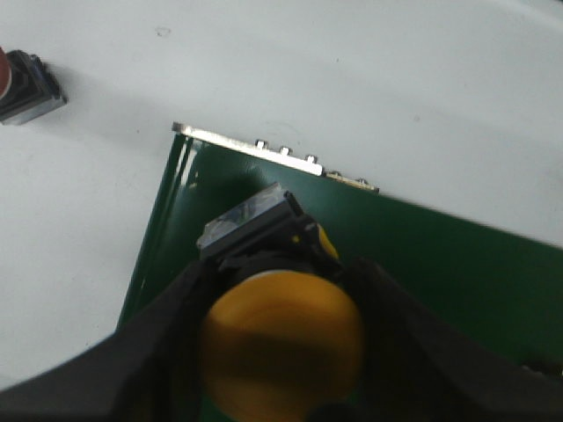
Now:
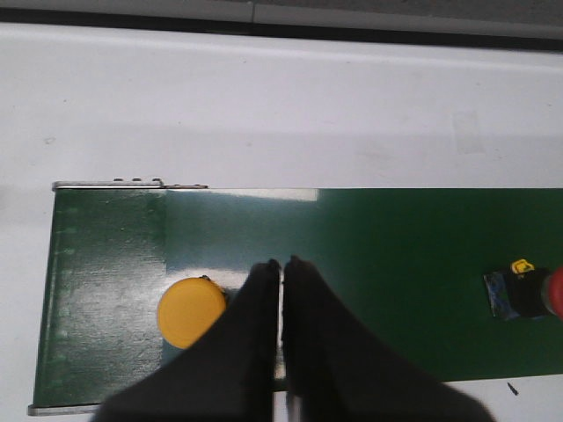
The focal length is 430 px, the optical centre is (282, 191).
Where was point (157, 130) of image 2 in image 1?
[306, 61]
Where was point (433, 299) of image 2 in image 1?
out of view
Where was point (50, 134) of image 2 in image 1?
[167, 22]
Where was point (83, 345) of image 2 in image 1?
hidden
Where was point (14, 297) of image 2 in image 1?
[80, 228]
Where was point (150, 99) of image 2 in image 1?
[310, 12]
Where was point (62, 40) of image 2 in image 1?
out of view
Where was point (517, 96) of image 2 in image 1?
out of view
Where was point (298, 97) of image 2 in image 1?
[500, 70]
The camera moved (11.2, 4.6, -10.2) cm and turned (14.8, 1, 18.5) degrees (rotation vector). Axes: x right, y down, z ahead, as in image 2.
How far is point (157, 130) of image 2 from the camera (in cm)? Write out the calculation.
Match in image 1: (306, 61)
Lens distortion: small
With the camera's turn undone = (306, 61) rotated by (-14.8, -1, -18.5) degrees = (274, 174)
Shift in x = 274 - 157 = 117 px
Pixels from centre = 274 - 282 = -8 px
Depth = (focal length * move right - pixels from centre * move ahead) / shift = (430 * 11.2 - (-8) * (-10.2)) / 117 = (4816 - 81.6) / 117 = 4734.4 / 117 = 40.5 cm
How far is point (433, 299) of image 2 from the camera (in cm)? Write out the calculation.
Match in image 1: out of view, so can't triangulate
Depth by eye ≈ 32.9 cm
